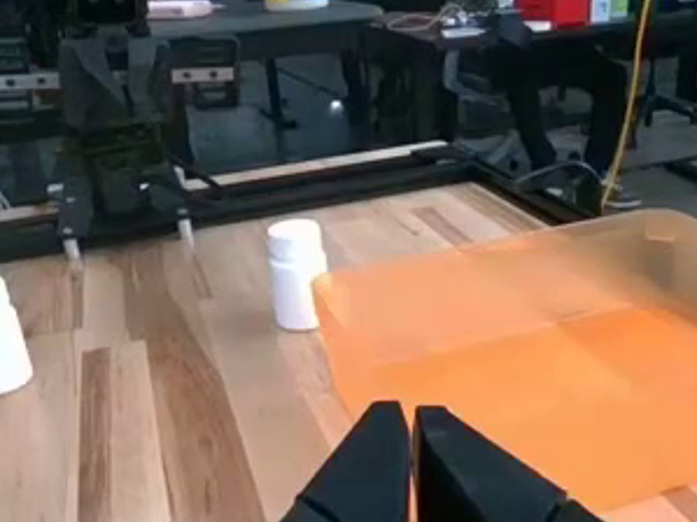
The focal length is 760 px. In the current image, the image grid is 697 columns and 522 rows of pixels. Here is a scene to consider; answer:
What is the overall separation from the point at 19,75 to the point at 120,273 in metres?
0.19

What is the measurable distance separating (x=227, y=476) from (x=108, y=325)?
221mm

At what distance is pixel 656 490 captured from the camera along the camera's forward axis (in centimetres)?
34.5

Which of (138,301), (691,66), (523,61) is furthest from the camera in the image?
(691,66)

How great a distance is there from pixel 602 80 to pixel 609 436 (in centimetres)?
288.1

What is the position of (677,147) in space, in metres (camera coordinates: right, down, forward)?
(1.613, -0.551, 3.739)

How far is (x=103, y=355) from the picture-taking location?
0.52m

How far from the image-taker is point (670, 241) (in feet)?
1.63

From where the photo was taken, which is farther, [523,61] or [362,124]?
[362,124]

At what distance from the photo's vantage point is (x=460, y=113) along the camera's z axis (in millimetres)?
3244

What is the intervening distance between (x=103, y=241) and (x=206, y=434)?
361 millimetres

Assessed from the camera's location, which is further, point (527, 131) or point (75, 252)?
point (527, 131)

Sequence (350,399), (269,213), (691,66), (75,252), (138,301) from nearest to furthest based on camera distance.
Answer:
(350,399), (138,301), (75,252), (269,213), (691,66)

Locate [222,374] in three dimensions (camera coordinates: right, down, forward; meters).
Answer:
(-0.082, 0.074, 0.487)

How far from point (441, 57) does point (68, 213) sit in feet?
7.06

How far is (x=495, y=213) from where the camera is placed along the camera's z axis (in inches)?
28.59

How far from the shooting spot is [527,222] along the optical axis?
0.69 meters

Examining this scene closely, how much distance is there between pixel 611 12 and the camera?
2664mm

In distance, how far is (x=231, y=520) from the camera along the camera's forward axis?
356mm

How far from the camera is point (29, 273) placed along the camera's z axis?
672 mm

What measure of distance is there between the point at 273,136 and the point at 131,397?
3.20 metres

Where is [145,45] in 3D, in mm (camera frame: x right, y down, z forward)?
(-144, -153, 545)

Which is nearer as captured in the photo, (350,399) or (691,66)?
(350,399)
